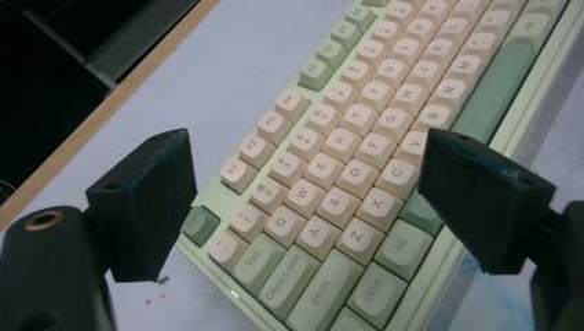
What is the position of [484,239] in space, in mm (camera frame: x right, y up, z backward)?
(49, -19, -76)

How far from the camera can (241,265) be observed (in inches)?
6.00

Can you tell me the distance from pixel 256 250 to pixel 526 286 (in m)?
0.12

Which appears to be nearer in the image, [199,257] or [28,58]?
[199,257]

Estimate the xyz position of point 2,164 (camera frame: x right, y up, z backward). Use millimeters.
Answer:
(-1289, 5, -1319)

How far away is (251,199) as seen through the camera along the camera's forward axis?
174 millimetres

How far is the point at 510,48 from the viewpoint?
161 millimetres

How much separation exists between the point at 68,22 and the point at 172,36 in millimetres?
1222

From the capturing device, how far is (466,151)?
0.08 metres

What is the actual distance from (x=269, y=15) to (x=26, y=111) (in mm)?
1491

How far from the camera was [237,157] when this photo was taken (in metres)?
0.18

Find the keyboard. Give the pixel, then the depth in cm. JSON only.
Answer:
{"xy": [386, 90], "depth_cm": 17.6}

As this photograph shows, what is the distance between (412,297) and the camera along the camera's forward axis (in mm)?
126

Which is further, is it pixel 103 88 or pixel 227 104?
pixel 103 88

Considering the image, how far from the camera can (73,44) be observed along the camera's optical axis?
1.31m

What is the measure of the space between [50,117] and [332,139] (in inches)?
65.21

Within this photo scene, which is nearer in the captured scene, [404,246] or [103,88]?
[404,246]

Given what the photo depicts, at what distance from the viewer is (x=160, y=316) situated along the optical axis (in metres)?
0.19
